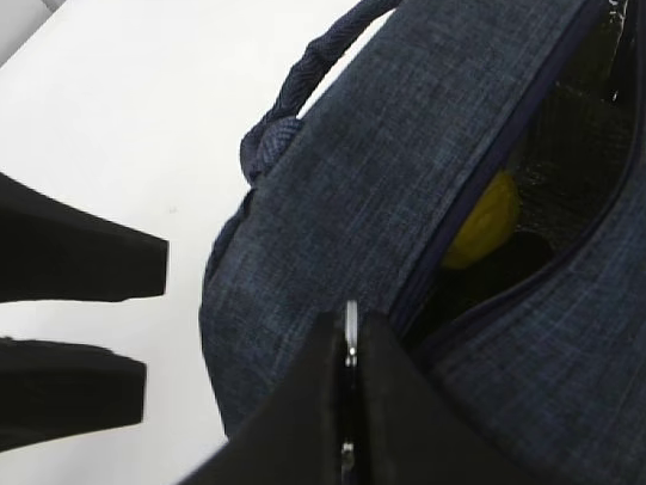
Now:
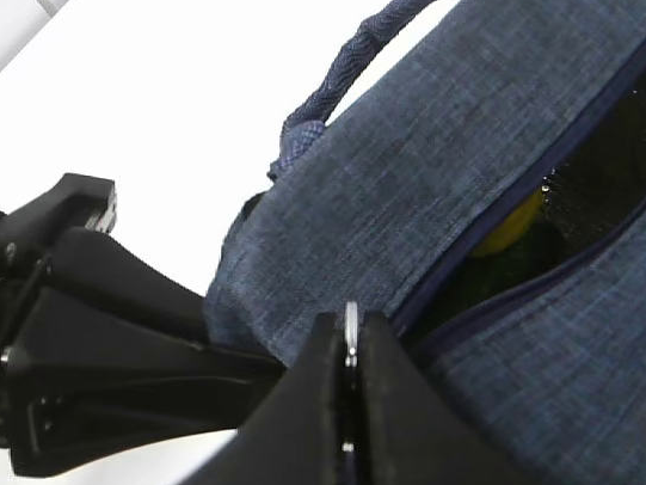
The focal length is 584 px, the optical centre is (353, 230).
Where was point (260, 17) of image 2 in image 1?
[261, 14]
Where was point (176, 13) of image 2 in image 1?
[177, 10]
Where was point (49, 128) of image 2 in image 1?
[49, 124]
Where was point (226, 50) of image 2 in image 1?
[227, 47]
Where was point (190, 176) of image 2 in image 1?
[190, 172]
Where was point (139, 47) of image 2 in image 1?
[139, 43]
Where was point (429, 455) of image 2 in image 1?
on the gripper
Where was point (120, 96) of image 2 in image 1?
[120, 92]
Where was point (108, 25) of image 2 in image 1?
[108, 21]
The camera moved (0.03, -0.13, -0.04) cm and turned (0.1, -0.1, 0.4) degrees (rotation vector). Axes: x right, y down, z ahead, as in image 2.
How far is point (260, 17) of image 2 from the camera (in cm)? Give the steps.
Same point in image 1: (261, 14)
Lens distortion: small
Without the rotation = (261, 14) rotated by (-0.1, 0.1, -0.4) degrees = (261, 16)
Shift in x = 261 - 260 = 1 px, too small to triangulate
Depth by eye ≈ 58.0 cm
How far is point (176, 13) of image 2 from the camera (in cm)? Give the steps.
Same point in image 1: (177, 10)
Lens distortion: small
Without the rotation = (177, 10) rotated by (-0.1, 0.1, -0.4) degrees = (177, 13)
Shift in x = 177 - 176 = 1 px, too small to triangulate
Depth by eye ≈ 63.7 cm
